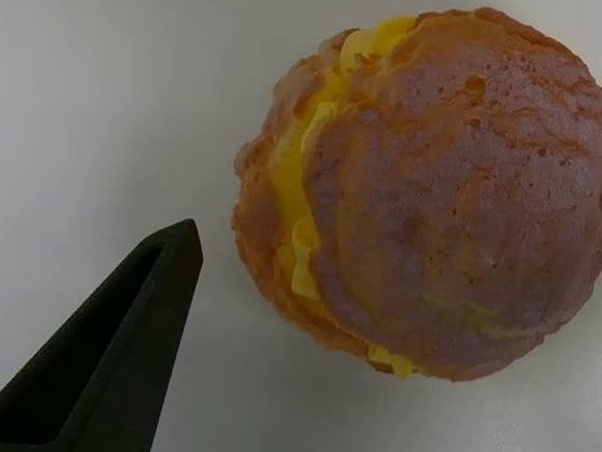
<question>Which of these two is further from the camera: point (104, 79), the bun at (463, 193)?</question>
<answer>Point (104, 79).</answer>
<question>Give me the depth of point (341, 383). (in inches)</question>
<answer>About 6.9 inches.</answer>
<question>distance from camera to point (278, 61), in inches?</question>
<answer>About 7.1 inches.</answer>
